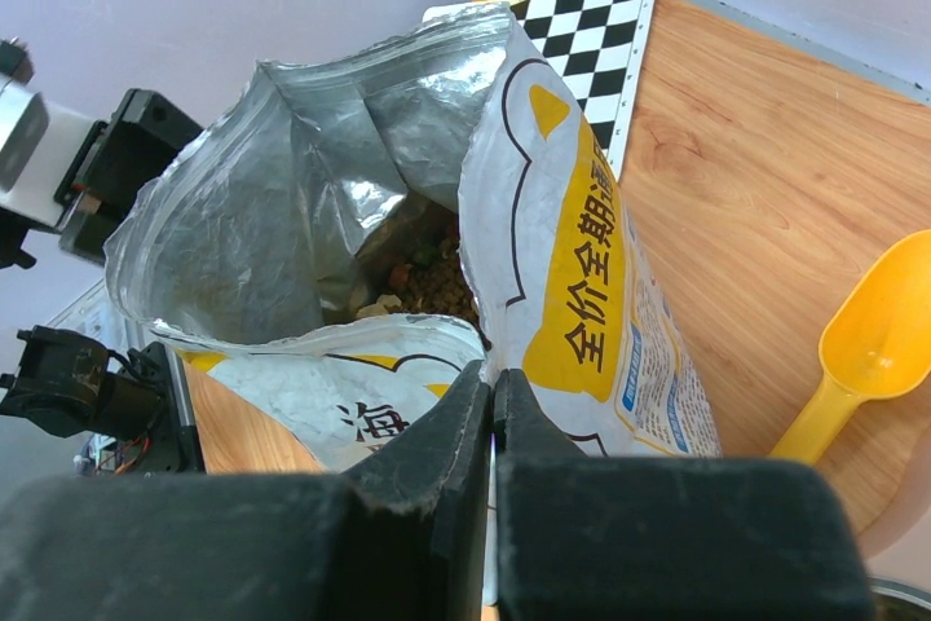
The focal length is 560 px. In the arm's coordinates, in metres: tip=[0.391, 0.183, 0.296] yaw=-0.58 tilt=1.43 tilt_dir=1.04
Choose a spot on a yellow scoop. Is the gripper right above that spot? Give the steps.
Yellow scoop: at (905, 311)
Spot straight below the gripper: (496, 374)
Gap right in the picture ≈ 0.175 m
Gap up in the picture ≈ 0.113 m
Picture right, in the arm's axes = (cos(yaw), sin(yaw)) = (cos(-0.58), sin(-0.58)) = (0.836, -0.548)
Picture up, in the arm's axes = (-sin(yaw), cos(yaw)) = (0.548, 0.836)
Move = gap right · picture right + gap up · picture up = 0.175 · (0.836, -0.548) + 0.113 · (0.548, 0.836) = (0.208, -0.001) m
Goal = tip + move = (0.391, 0.183) + (0.208, -0.001) = (0.599, 0.182) m
Length of the move = √(0.208² + (-0.001)²) = 0.208 m
Lined up (within 0.02 m)? 0.208 ≥ 0.02, so no
